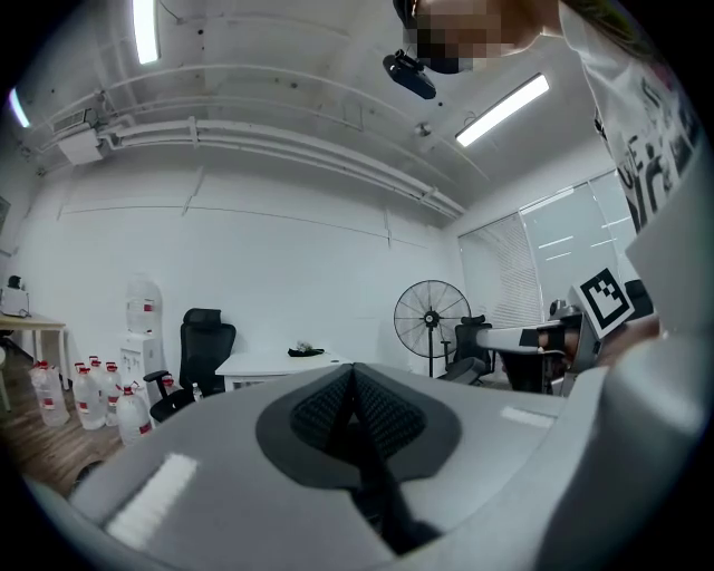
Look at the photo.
What's the depth to the desk at (285, 363)? Use m. Digits only. 1.12
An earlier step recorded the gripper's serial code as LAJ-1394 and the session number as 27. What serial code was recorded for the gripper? The serial code recorded for the gripper was LAJ-1394.
Now determine: the point at (289, 255) or the point at (474, 241), which is farther from the camera? point at (474, 241)
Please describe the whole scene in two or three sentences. A wide-angle camera looks past a gripper with dark jaws into a white room with exposed ceiling pipes and tube lights. Large plastic bottles stand on the wooden floor at the left near a water dispenser, and a black office chair is beside a white desk. A person in a printed white shirt leans in at the upper right, with a large standing fan and windows in the background.
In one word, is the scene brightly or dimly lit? Brightly
How far is the point at (272, 243) from me, looking through this camera? Use m. Digits only. 1.62
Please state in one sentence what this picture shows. The picture shows a fisheye view over a gripper in a white-walled office, with a person at the upper right, desks, chairs, a large fan and several plastic bottles.
